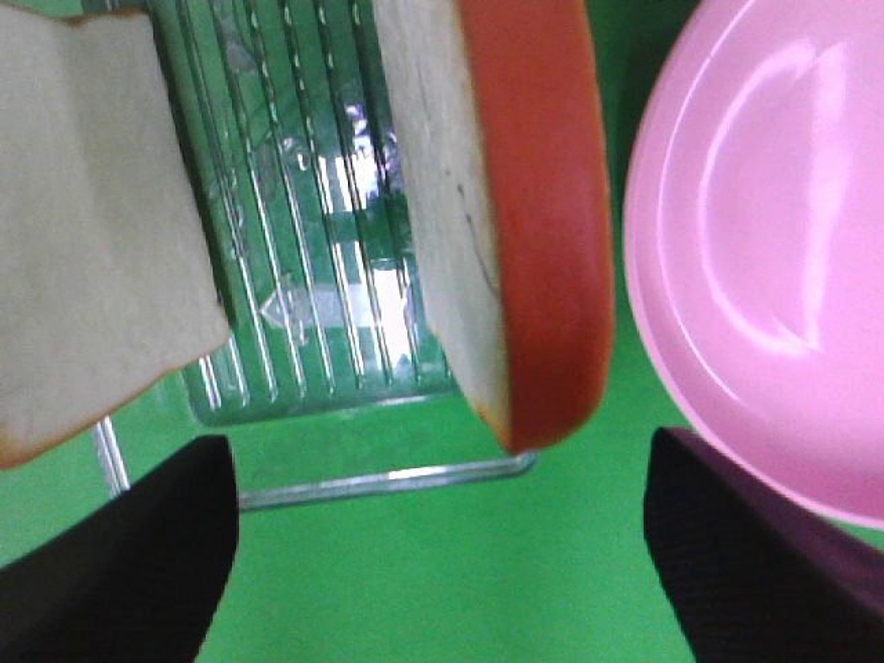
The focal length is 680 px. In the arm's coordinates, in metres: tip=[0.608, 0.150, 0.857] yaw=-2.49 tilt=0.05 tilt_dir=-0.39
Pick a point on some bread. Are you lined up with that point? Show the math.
Bread: at (108, 296)
Spot straight below the gripper: (442, 303)
Error right in the picture ≈ -0.089 m
Error up in the picture ≈ 0.010 m
Picture right, in the arm's axes = (cos(yaw), sin(yaw)) = (cos(-2.49), sin(-2.49)) = (-0.795, -0.606)
Picture up, in the arm's axes = (-sin(yaw), cos(yaw)) = (0.606, -0.795)
Move = error right × picture right + error up × picture up = -0.089 × (-0.795, -0.606) + 0.010 × (0.606, -0.795) = (0.077, 0.046) m
New position = tip + move = (0.608, 0.150) + (0.077, 0.046) = (0.685, 0.196) m
Length of the move = √(0.077² + 0.046²) = 0.090 m
Lined up (within 0.02 m)? 0.090 ≥ 0.02, so no
